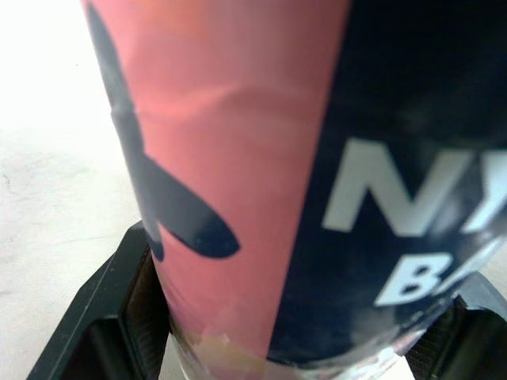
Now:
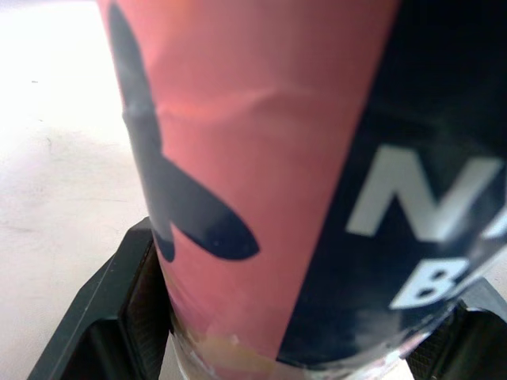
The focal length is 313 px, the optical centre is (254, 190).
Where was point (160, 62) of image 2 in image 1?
moved
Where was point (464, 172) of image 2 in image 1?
moved
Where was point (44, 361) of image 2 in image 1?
on the gripper
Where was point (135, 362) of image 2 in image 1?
on the gripper
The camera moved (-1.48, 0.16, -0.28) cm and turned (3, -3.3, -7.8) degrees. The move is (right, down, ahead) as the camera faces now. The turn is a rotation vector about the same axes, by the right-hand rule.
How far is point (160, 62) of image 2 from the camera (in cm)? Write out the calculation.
Same point in image 1: it moved, so can't triangulate
Depth ≈ 4.1 cm
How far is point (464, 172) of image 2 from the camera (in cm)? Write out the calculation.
Same point in image 1: it moved, so can't triangulate
Depth ≈ 4.0 cm
